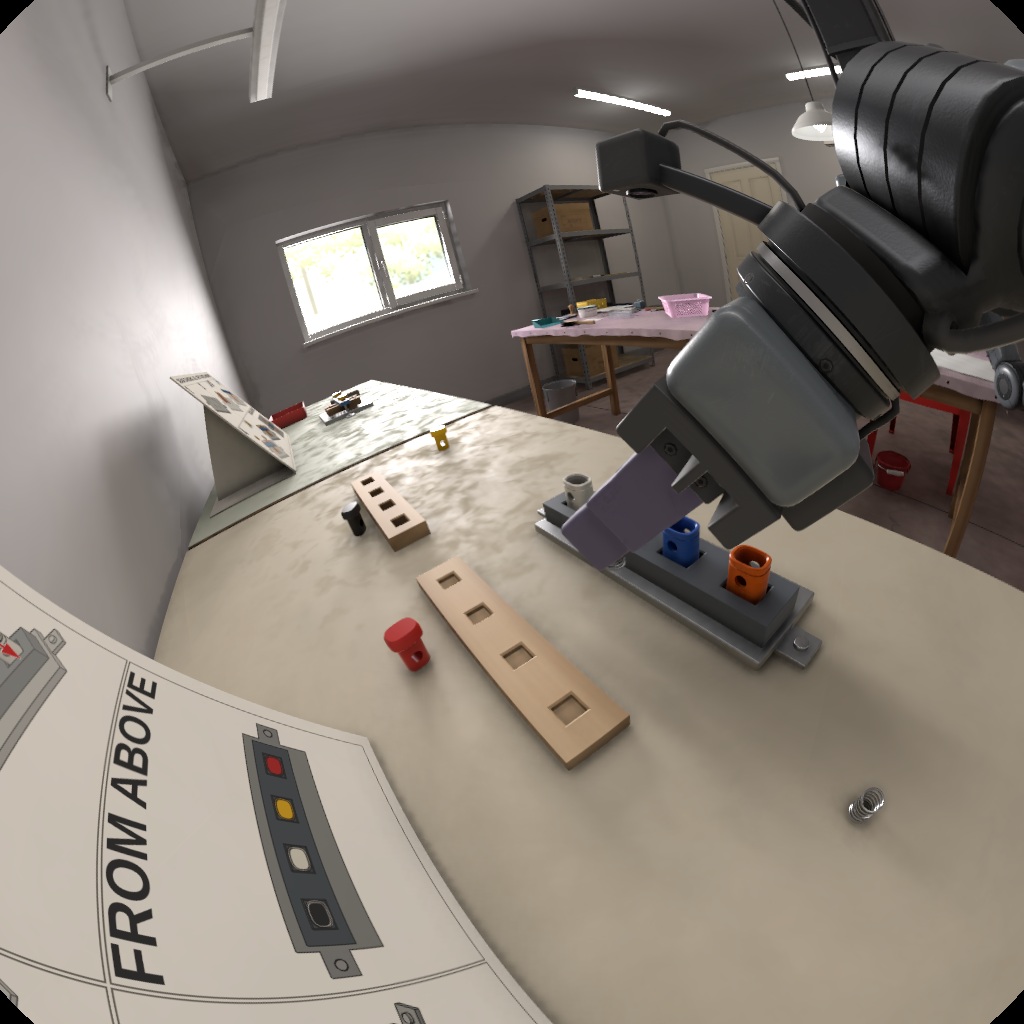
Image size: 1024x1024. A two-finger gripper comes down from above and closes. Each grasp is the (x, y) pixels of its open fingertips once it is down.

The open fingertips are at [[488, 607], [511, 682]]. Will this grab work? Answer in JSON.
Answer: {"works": false, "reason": "too_narrow"}

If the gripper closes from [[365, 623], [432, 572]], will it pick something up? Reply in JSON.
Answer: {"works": false, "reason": "slips"}

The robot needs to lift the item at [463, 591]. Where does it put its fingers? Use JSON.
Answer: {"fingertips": [[457, 666], [538, 617]]}

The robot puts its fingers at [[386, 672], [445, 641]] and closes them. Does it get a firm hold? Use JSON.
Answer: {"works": true}

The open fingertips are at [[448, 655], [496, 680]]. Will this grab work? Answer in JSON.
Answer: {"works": false, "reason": "misses"}

